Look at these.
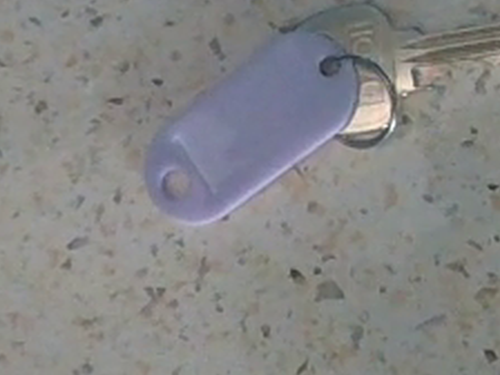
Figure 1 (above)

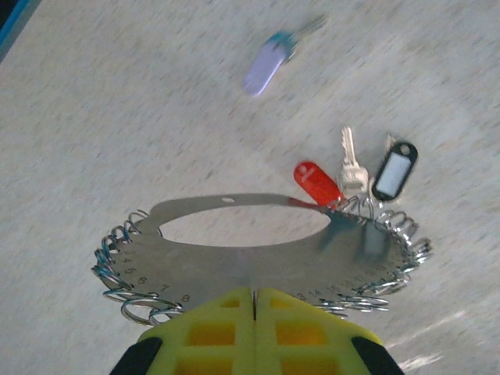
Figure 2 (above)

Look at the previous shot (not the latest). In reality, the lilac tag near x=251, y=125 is 22 millimetres wide.
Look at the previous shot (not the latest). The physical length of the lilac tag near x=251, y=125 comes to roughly 43 millimetres.
